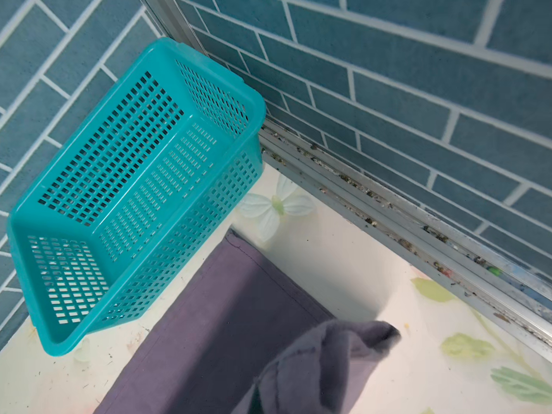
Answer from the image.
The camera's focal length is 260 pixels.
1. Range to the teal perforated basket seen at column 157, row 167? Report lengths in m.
0.457 m, roughly.
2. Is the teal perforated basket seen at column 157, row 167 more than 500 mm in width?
No
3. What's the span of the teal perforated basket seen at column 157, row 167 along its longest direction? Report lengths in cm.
35.9 cm.
